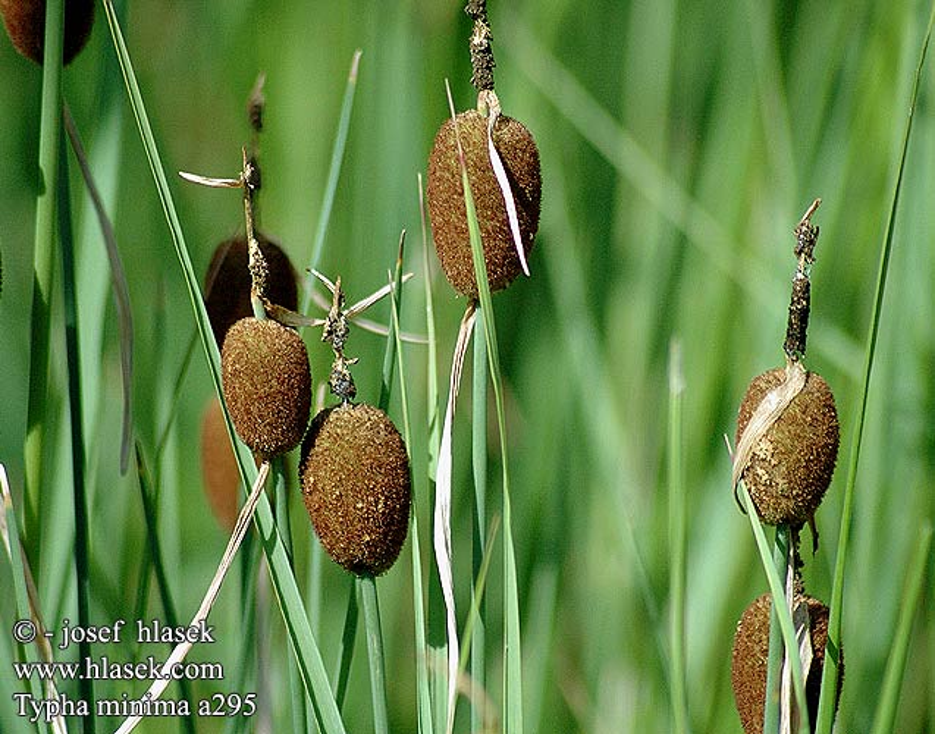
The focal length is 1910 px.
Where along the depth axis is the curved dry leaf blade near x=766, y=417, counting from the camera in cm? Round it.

32 centimetres

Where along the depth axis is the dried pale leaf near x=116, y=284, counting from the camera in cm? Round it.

39 centimetres

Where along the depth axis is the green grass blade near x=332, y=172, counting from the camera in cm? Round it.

42 centimetres

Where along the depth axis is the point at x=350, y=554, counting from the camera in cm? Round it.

34 centimetres

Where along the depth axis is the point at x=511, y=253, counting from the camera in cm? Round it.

35 centimetres

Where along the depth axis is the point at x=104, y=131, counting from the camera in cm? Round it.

44 centimetres

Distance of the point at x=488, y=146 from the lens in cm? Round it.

34 centimetres

